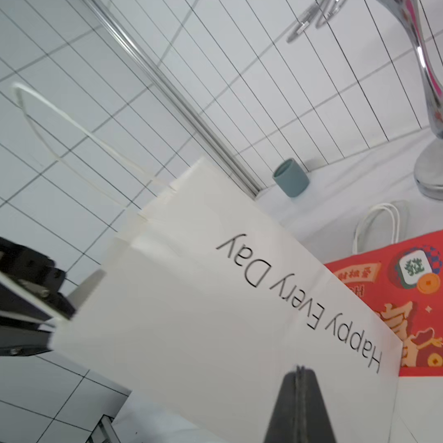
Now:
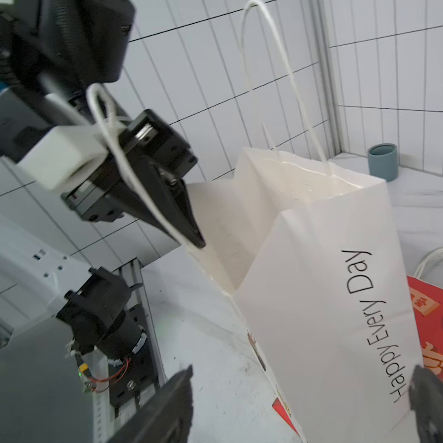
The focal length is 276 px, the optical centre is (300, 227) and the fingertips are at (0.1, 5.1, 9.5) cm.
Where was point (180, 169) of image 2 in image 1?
[48, 283]
